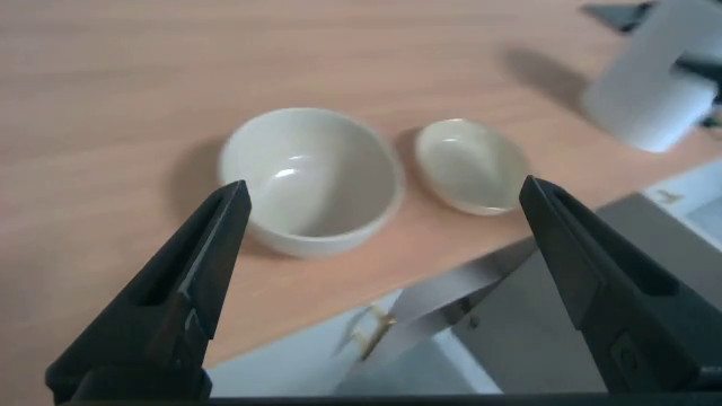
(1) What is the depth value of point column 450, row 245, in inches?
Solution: The depth is 13.6 in.
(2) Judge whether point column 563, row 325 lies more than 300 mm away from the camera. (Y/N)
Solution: Y
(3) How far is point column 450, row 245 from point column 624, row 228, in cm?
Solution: That's roughly 38.4 cm.
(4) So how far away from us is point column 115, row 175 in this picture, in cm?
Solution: 31.1 cm.
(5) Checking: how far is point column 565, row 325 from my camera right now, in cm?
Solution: Roughly 71.0 cm.
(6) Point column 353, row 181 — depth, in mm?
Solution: The depth is 348 mm.
